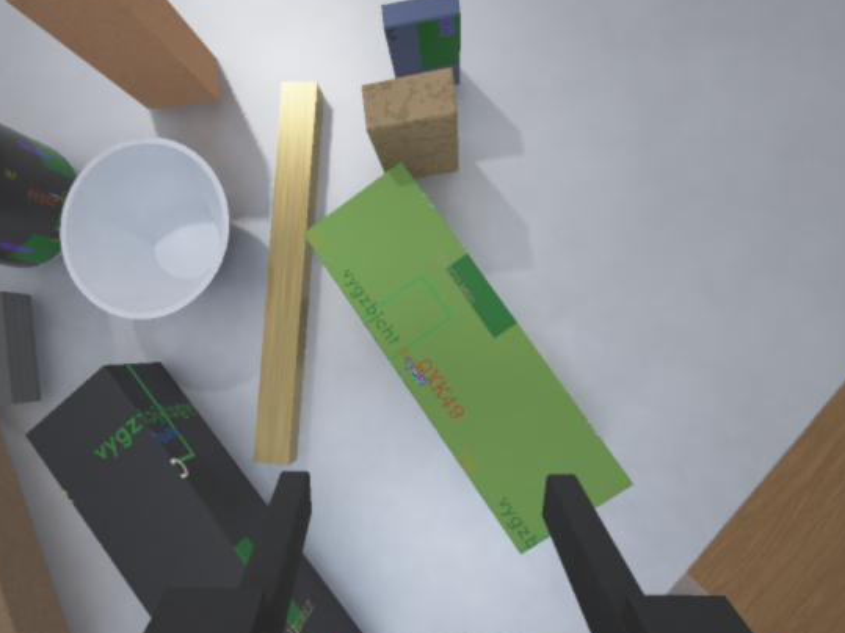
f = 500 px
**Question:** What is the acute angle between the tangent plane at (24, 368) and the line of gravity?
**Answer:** 0°.

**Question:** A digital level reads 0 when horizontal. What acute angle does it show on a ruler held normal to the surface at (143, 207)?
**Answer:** 30°.

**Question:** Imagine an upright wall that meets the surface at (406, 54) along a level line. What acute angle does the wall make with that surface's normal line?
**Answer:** 90°.

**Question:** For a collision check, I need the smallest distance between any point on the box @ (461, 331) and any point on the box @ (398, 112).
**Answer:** 0.6 centimetres.

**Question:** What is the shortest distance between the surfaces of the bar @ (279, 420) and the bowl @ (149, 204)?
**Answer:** 2.1 centimetres.

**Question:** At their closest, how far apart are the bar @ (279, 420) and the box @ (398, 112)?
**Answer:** 3.6 centimetres.

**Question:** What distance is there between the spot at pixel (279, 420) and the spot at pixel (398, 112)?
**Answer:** 15.7 centimetres.

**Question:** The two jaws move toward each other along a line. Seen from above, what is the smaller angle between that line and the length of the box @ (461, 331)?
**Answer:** 55°.

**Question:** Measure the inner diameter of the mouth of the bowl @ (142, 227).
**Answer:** 8.2 centimetres.

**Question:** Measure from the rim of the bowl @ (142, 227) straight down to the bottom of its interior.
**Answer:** 3.9 centimetres.

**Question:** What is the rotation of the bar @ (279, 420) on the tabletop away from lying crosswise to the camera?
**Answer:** 86°.

